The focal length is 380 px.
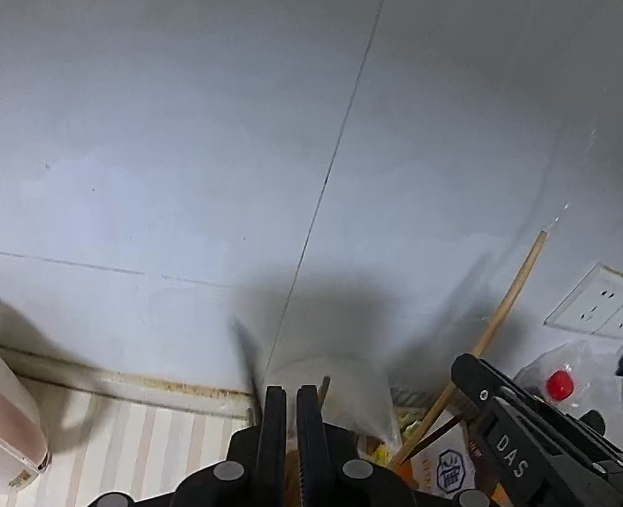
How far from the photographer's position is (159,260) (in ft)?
0.882

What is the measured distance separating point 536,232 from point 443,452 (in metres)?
0.213

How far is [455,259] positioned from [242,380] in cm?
26.3

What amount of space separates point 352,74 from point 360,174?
2.52 inches

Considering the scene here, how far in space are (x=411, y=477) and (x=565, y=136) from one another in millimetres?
341

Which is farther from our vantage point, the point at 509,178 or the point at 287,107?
the point at 509,178

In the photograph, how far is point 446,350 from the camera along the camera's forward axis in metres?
0.362

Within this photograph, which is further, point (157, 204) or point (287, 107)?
point (157, 204)

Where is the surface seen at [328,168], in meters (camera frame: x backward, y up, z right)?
(-0.222, 0.051, 0.011)

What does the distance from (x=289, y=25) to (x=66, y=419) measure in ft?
1.562

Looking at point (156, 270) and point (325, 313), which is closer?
point (156, 270)

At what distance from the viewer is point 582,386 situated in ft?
1.294

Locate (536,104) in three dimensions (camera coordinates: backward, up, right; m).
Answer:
(-0.185, 0.093, 0.136)

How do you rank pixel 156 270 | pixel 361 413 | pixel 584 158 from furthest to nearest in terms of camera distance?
1. pixel 361 413
2. pixel 156 270
3. pixel 584 158

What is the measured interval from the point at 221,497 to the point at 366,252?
22.1cm

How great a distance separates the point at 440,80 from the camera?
0.182 meters

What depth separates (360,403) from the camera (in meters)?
0.318

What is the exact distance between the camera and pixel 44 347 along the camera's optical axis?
35.6 centimetres

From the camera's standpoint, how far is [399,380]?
40.2 cm

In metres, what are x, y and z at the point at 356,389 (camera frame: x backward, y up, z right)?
(-0.328, -0.124, 0.043)

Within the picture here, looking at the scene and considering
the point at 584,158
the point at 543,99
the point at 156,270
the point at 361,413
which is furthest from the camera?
the point at 361,413

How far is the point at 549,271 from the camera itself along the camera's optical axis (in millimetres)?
283

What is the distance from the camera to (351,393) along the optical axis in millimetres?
324
